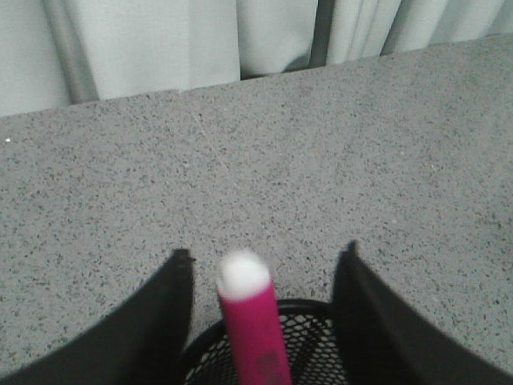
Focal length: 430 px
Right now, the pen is 1.0 centimeters from the gripper tips.
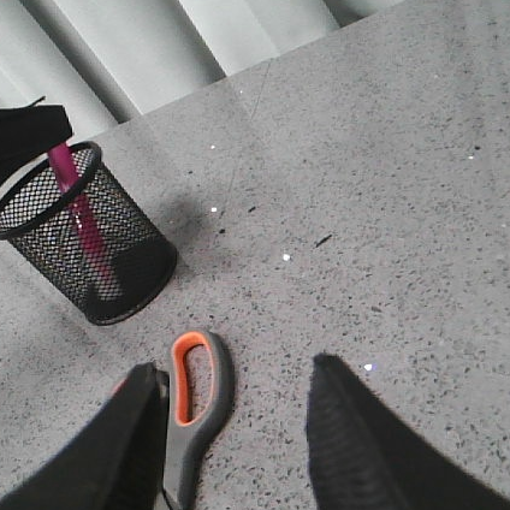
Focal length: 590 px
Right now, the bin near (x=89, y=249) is 28.8 centimeters from the gripper tips.
